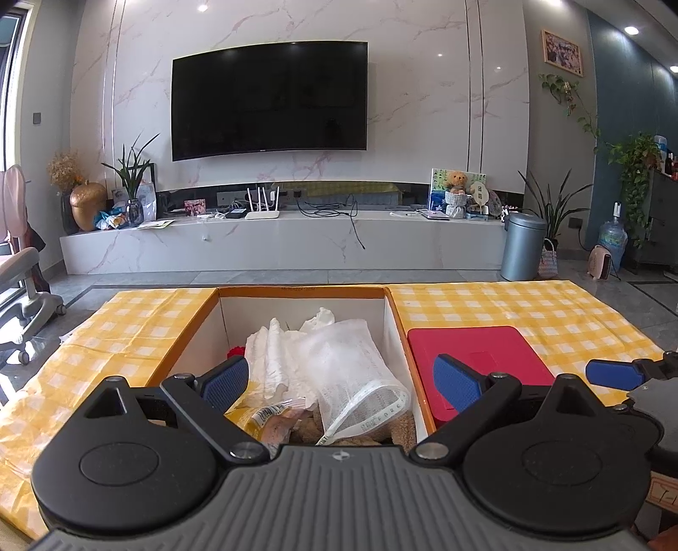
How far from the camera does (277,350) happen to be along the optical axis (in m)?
0.28

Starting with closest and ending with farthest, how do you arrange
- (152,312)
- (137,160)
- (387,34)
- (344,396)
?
(344,396) → (152,312) → (387,34) → (137,160)

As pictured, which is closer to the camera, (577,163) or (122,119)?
(122,119)

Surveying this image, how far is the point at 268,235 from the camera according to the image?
1613mm

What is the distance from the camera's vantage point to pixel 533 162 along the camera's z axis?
1718 mm

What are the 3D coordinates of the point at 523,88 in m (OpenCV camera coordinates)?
(1.188, -1.250, 1.504)

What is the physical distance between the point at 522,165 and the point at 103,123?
2.79 metres

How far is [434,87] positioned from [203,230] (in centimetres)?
154.2

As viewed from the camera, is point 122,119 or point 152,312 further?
point 122,119

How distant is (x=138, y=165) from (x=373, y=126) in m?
1.42

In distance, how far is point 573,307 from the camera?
1.679 feet

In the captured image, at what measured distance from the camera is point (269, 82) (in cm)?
141.7

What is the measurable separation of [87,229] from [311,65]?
1.72m

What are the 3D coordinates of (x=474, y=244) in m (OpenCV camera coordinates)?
(0.759, -0.212, 1.673)

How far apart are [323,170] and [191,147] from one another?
0.78 metres

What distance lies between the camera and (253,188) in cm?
173.0

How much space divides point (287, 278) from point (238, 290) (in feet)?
4.13

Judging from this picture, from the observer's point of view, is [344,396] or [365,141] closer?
[344,396]

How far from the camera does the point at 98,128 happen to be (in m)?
1.47

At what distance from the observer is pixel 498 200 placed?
1.76 meters

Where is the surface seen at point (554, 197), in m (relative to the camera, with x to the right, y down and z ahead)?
(1.512, -0.595, 1.799)

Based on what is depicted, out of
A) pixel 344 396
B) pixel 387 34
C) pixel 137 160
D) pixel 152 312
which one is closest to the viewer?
pixel 344 396

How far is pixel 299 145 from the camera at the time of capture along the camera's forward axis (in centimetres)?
157.0
